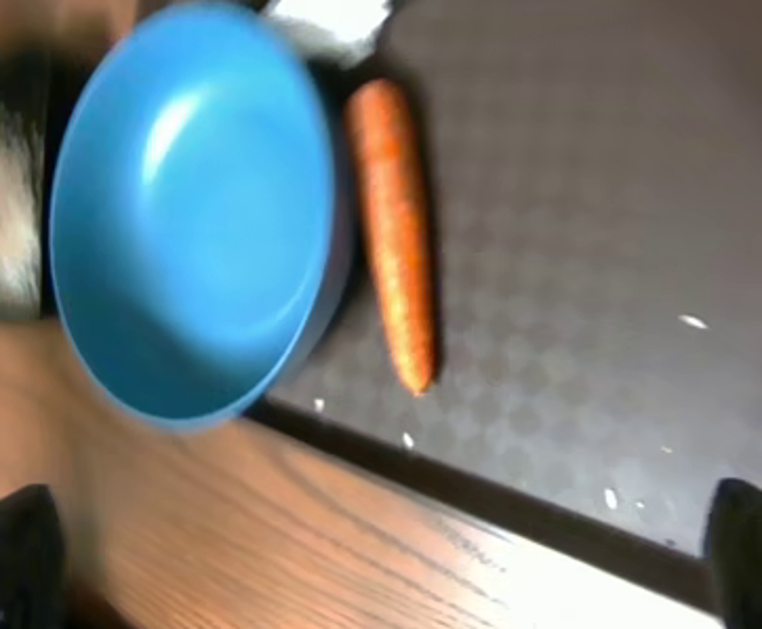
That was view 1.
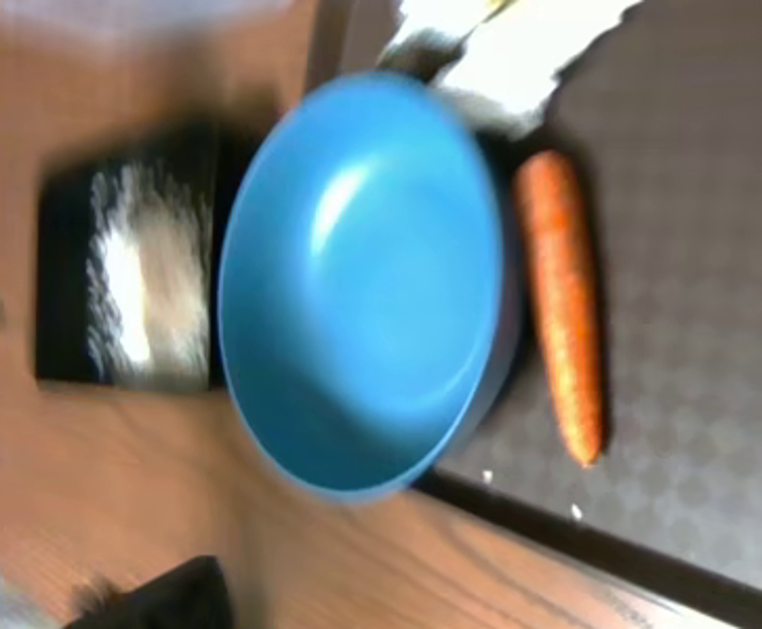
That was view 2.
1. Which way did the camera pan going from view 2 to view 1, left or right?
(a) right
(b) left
(a) right
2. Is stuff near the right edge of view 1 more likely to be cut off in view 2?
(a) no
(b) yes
(b) yes
